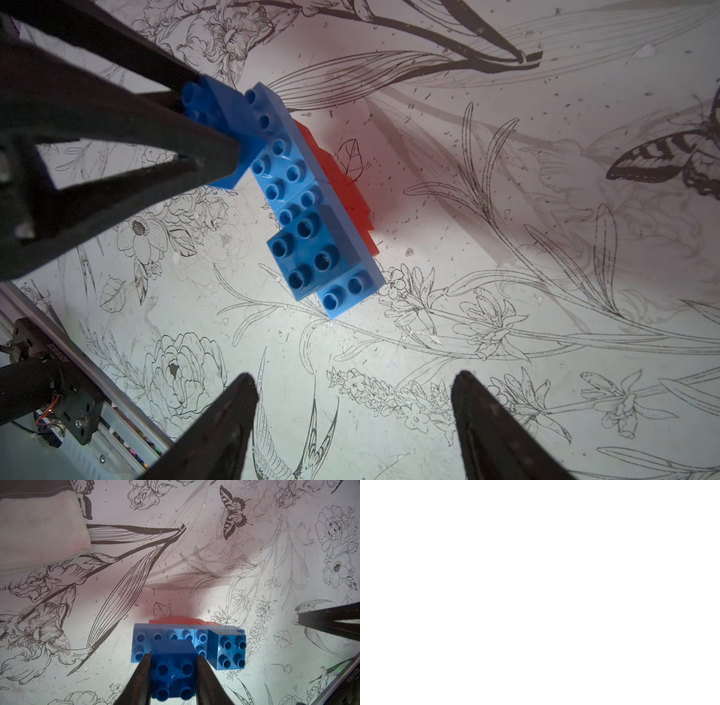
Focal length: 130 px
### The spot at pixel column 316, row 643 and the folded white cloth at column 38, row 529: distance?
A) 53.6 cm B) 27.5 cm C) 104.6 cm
A) 53.6 cm

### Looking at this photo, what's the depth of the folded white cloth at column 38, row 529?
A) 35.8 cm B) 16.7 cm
B) 16.7 cm

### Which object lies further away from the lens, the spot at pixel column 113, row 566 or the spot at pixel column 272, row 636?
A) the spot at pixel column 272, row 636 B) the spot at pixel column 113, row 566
A) the spot at pixel column 272, row 636

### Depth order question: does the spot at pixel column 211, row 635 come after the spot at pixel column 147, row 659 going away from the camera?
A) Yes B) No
A) Yes

